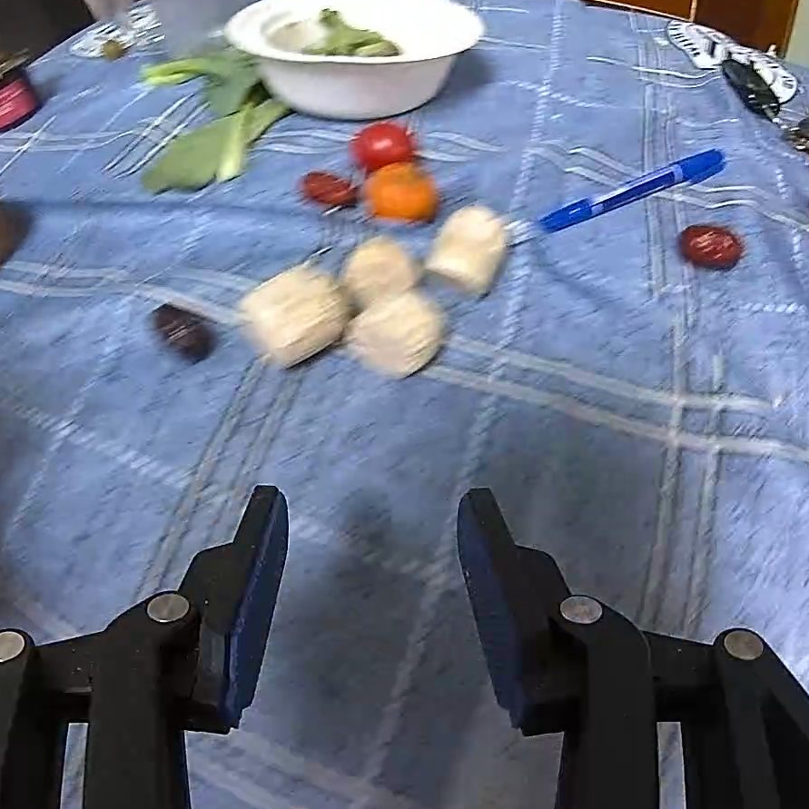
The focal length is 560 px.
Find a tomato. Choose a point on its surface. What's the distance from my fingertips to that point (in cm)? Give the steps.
Where the fingertips would meet: at (373, 510), depth ≈ 12.9 cm
Tomato: at (381, 144), depth ≈ 25.9 cm
Forward = object depth - fingertip depth = 25.9 - 12.9 = 13.0 cm
Right of the fingertips ≈ 0.5 cm
Down from the fingertips ≈ -14.0 cm
Distance = √(forward² + right² + down²) = √(13.0² + 0.5² + (-14.0)²) = 19.1 cm
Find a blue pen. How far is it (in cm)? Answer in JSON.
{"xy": [635, 189], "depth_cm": 25.0}
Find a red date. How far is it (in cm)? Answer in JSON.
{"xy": [327, 189], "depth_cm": 25.9}
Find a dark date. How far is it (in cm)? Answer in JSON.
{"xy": [182, 329], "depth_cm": 21.2}
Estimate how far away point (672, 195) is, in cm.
25.2
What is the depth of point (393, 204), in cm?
23.9
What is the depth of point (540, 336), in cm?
20.9
